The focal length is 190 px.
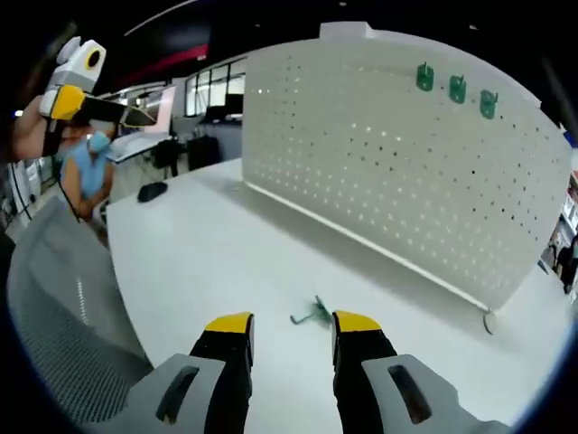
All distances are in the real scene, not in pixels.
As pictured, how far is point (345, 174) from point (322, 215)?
105mm

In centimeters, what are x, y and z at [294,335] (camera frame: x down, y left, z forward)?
(12.9, -0.3, 19.5)

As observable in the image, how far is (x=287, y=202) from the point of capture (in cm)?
44.3

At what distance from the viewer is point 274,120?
370 mm

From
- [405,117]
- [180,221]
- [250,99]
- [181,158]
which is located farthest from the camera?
[181,158]

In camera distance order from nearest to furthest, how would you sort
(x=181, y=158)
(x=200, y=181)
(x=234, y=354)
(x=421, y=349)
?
1. (x=234, y=354)
2. (x=421, y=349)
3. (x=200, y=181)
4. (x=181, y=158)

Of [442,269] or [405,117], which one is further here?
[442,269]

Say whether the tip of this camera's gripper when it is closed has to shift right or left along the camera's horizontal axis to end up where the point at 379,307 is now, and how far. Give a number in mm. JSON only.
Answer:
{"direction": "right", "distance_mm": 112}

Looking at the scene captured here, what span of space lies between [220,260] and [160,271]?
0.104m

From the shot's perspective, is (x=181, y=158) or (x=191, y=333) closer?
(x=191, y=333)

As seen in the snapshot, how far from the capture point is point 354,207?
1.107ft

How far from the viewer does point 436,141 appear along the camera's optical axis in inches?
7.80

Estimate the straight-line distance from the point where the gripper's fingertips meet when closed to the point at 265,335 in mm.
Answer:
105

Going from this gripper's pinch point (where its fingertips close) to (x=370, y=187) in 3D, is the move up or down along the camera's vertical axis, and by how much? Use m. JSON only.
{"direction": "up", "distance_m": 0.117}

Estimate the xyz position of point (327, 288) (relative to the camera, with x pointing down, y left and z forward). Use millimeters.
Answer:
(92, -49, 258)

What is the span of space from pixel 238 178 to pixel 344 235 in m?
0.363

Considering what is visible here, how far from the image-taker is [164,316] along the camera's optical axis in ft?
0.602

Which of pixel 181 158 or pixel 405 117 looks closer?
pixel 405 117

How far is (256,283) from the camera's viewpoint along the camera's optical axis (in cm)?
25.4

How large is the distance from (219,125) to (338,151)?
99.15 inches

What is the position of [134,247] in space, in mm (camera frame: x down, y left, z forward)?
(44, 299, 269)

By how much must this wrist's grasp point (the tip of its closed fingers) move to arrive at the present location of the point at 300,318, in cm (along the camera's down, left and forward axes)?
(6.1, 0.2, 8.7)

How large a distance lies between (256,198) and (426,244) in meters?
0.380

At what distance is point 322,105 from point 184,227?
1.140 ft

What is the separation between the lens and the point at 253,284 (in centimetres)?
25.3

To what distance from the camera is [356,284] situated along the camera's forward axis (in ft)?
0.875

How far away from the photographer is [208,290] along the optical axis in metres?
0.232
